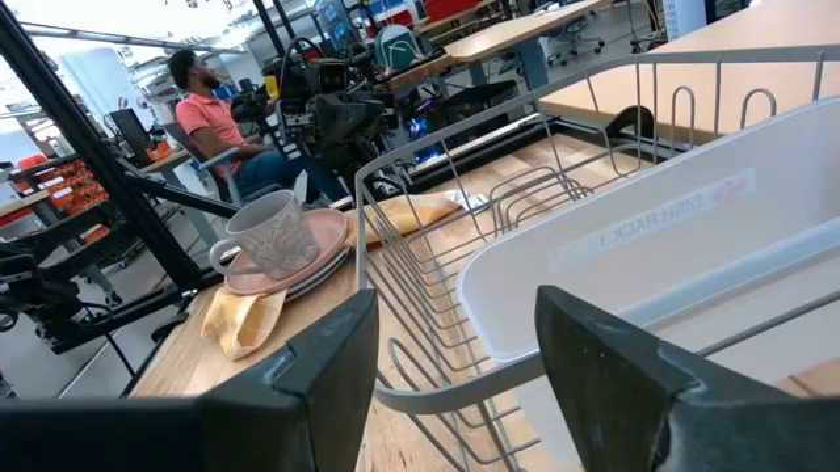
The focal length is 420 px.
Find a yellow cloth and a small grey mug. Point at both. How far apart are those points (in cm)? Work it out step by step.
Yellow cloth: at (240, 319), depth ≈ 51.6 cm
Small grey mug: at (267, 228), depth ≈ 55.9 cm
Offset in the image plane ≈ 11.3 cm
Depth offset = 55.9 - 51.6 = 4.3 cm
Distance = √(offset in the image plane² + depth offset²) = √(11.3² + 4.3²) = 12.1 cm
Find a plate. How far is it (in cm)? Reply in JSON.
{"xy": [328, 222], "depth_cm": 66.1}
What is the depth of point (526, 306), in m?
0.190
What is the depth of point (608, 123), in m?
0.675
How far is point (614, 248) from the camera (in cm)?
19.3
